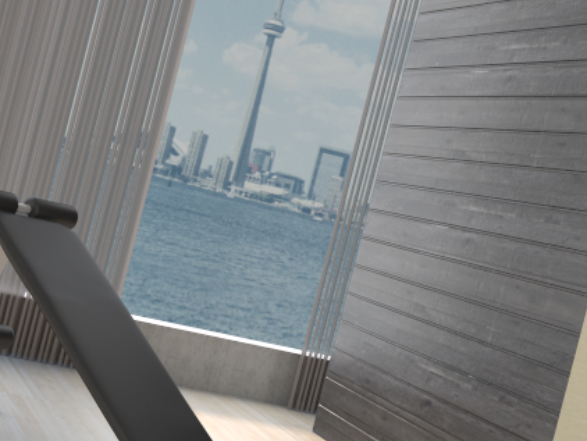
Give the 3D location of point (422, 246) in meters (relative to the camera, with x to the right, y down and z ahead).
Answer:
(0.51, 0.11, 4.87)

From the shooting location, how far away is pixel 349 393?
5.16m

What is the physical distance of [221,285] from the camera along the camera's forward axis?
1388 inches

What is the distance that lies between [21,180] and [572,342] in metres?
2.62

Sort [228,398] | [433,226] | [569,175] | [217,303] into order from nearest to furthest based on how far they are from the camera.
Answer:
1. [569,175]
2. [433,226]
3. [228,398]
4. [217,303]

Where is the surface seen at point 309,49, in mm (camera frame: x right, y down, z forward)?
(462, -4848, 35133)

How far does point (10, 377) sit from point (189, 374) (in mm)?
1064

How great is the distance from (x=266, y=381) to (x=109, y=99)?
154 centimetres

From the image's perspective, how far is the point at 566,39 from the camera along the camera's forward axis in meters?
4.24

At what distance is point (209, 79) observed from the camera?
3557 cm

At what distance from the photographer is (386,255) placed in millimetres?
5151

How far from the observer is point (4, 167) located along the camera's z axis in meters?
5.32

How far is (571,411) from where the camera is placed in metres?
2.25

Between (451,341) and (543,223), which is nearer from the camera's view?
(543,223)

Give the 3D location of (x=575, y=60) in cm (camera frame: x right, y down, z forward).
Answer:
(96, -54, 417)

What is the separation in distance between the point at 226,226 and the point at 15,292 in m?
29.9

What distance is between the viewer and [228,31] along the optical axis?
35.5 meters

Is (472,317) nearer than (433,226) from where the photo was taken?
Yes

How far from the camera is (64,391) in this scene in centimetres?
491

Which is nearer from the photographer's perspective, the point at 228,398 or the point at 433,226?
the point at 433,226

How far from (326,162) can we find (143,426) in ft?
104

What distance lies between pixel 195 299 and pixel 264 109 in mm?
5794

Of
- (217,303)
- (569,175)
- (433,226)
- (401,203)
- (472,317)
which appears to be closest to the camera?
(569,175)
